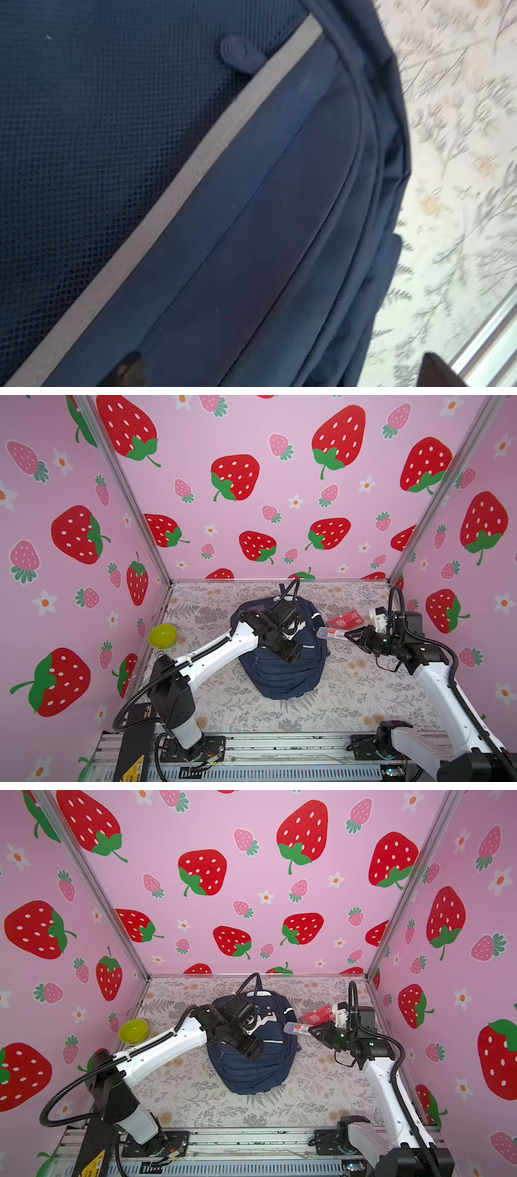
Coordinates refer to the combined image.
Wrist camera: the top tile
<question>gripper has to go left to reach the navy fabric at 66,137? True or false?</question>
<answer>true</answer>
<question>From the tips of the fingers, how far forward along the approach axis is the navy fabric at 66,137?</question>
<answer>2.5 inches</answer>
